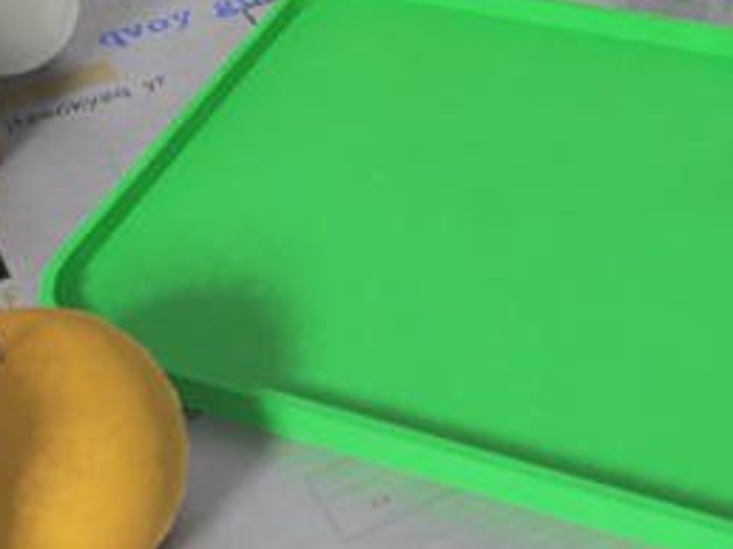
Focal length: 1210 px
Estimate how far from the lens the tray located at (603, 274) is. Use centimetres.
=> 42.6 cm
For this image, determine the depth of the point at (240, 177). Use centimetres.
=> 47.4 cm
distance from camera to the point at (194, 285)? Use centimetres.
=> 42.9 cm
